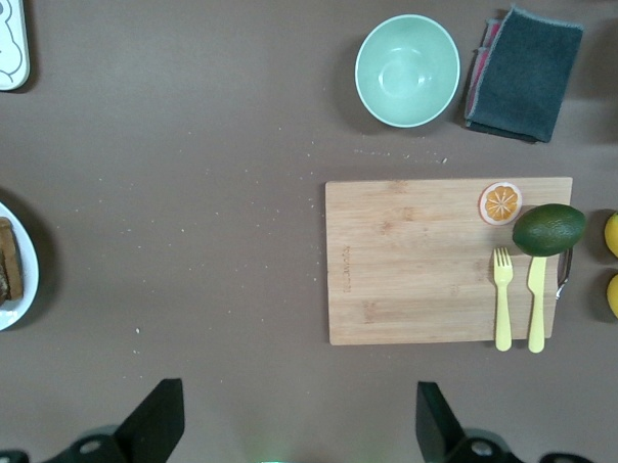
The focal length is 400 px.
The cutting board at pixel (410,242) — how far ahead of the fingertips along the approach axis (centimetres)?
Around 38.1 centimetres

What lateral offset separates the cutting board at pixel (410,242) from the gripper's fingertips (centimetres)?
Right 12.5 centimetres

